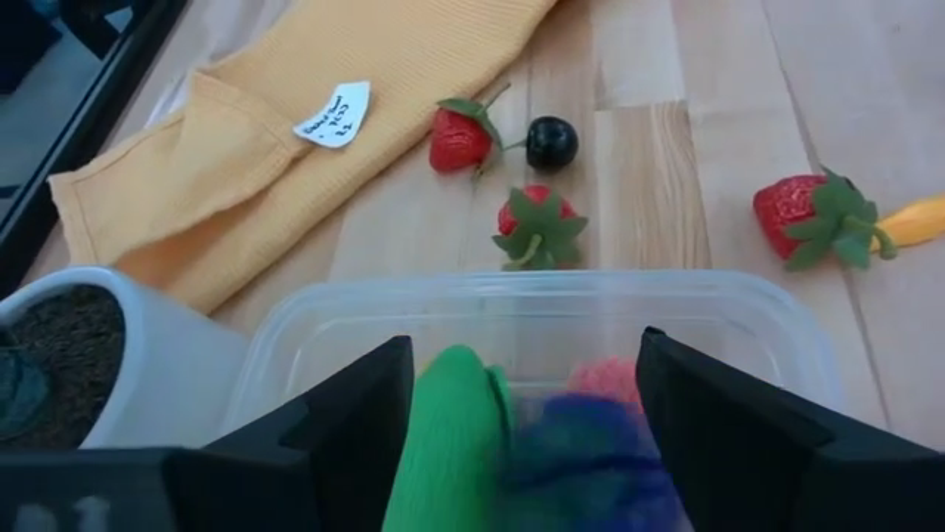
Q1. In the wrist camera's image, what's the vertical gap between the dark cherry and the gripper's pointing direction? Answer in metres. Positive means down.
A1. -0.036

Q2. whats the distance to the yellow cloth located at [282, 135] from the gripper fingers
Answer in metres.
A2. 0.233

Q3. Does reaching the dark cherry mean moving the hand left or right?
A3. right

Q4. How far past the fingertips, in the pointing direction, is the dark cherry? Answer in metres.
A4. 0.129

